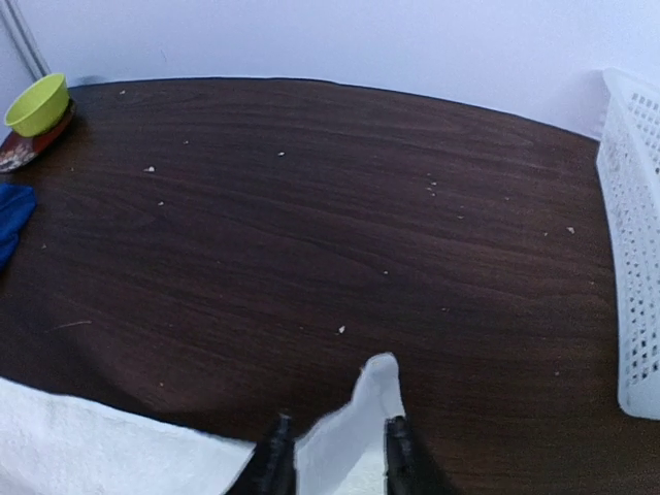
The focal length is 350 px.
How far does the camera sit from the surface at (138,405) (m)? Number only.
0.198
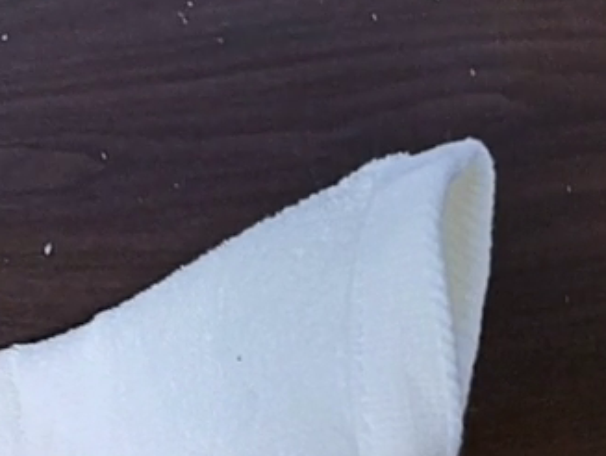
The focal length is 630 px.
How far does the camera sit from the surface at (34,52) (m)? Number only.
0.359
